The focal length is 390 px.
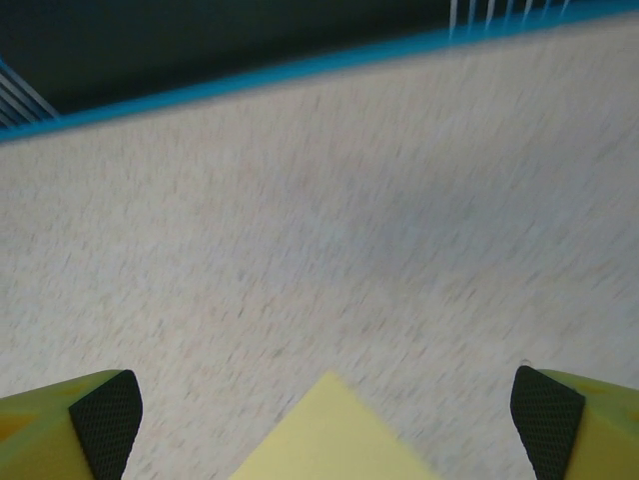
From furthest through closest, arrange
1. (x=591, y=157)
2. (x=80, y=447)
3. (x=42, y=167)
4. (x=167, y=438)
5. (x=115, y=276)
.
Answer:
1. (x=42, y=167)
2. (x=115, y=276)
3. (x=591, y=157)
4. (x=167, y=438)
5. (x=80, y=447)

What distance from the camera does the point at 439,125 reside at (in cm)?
35.0

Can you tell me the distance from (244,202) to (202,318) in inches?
4.37

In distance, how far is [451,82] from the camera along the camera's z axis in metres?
0.371

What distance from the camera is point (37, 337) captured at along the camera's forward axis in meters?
0.345

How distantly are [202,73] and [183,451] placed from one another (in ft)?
1.301

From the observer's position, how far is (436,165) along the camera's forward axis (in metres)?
0.331

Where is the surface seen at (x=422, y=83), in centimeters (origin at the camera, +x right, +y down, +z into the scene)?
(9.9, -15.6, 37.9)

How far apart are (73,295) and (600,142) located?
1.541 feet

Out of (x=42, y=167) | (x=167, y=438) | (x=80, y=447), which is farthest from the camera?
(x=42, y=167)

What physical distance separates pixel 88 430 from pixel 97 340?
297mm

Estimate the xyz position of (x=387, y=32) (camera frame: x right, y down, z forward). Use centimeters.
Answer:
(7.2, -22.7, 41.7)

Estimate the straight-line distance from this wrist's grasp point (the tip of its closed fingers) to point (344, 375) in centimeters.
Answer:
18.7

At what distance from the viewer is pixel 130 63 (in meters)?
0.447

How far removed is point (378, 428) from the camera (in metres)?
0.251

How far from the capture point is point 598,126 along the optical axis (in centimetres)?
31.2

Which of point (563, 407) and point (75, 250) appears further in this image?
point (75, 250)

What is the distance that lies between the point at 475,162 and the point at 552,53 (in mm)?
144

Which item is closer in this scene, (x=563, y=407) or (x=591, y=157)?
(x=563, y=407)

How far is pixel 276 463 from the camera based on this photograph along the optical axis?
25.5 centimetres

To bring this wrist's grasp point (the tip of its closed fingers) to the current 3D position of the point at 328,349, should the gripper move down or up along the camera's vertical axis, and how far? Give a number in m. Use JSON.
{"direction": "down", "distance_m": 0.041}

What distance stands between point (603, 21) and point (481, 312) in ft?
1.027

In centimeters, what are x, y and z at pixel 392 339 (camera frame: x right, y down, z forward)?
(5.1, 6.7, 27.5)

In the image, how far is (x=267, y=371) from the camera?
0.285 m

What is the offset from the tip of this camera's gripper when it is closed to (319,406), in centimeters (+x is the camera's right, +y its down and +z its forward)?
(-0.3, 7.6, 17.3)

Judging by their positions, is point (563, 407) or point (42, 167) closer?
point (563, 407)

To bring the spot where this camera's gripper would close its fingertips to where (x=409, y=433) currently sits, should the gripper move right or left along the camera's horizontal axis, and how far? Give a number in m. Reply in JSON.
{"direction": "right", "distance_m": 0.055}
